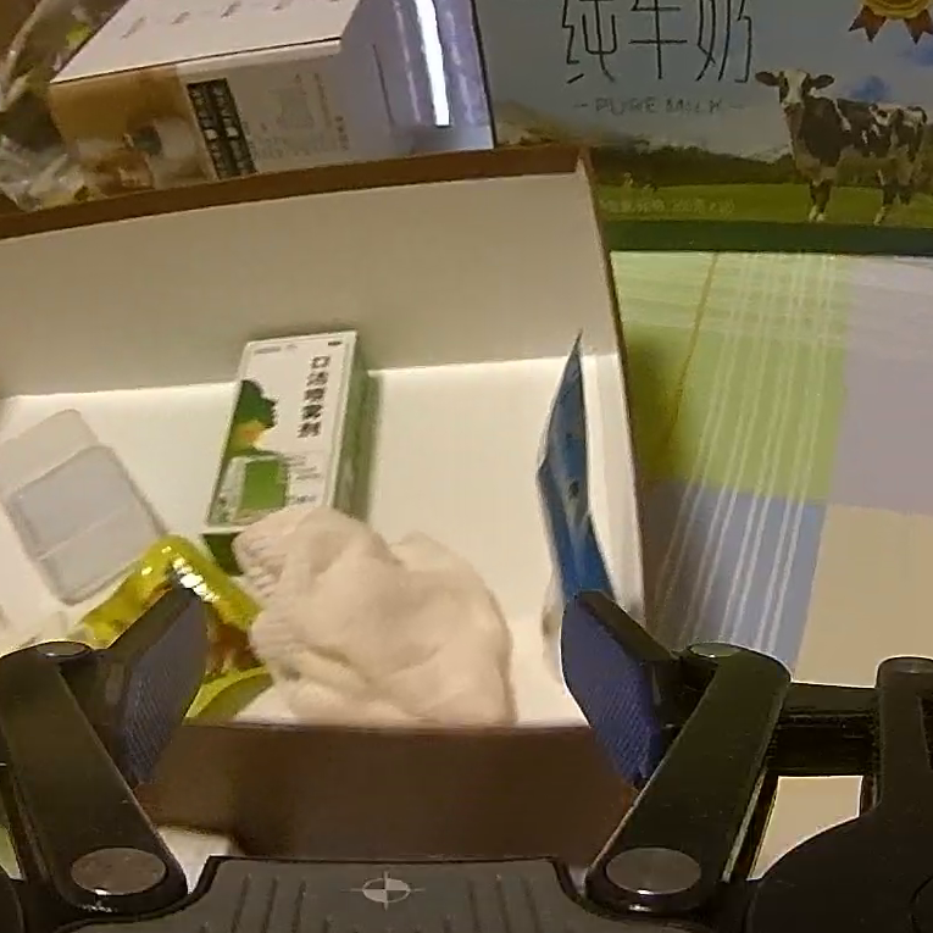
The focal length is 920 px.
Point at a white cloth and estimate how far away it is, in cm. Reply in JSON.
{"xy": [370, 627], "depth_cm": 29.8}
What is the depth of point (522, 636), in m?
0.334
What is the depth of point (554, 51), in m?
0.413
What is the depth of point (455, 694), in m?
0.298
